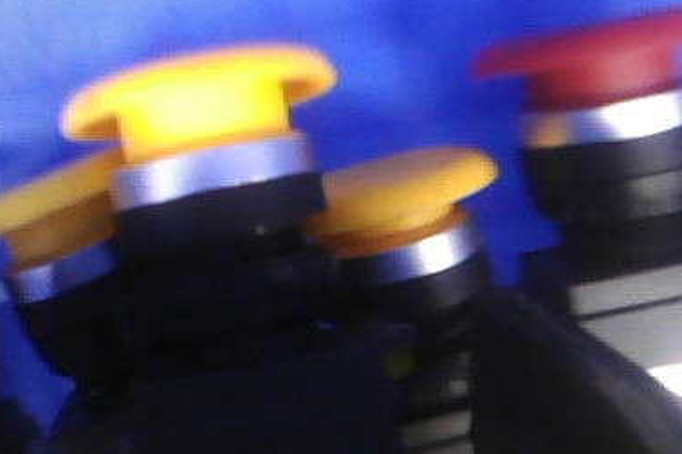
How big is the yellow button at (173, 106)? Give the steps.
Physical size ≈ 3.6 cm
Edges: (62, 129), (334, 74)
Size in pixels = √((334 - 62)² + (129 - 74)²) = 278 px
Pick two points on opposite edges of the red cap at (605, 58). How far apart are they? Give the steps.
Physical size ≈ 1.2 cm
Edges: (598, 24), (614, 102)
Size in pixels = √((614 - 598)² + (102 - 24)²) = 80 px
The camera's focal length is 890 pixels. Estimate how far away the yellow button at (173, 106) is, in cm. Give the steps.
Distance from the camera = focal length · physical size / size in pixels = 890 · 3.6 / 278 = 11.5 cm
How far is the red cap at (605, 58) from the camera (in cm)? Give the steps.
Distance from the camera = focal length · physical size / size in pixels = 890 · 1.2 / 80 = 13.3 cm
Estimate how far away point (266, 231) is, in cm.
10.8
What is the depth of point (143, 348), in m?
0.111
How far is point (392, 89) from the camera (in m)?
0.154
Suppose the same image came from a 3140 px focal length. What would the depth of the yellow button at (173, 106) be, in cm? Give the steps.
Distance from the camera = focal length · physical size / size in pixels = 3140 · 3.6 / 278 = 40.7 cm
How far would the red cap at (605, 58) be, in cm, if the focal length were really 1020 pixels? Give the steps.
Distance from the camera = focal length · physical size / size in pixels = 1020 · 1.2 / 80 = 15.3 cm
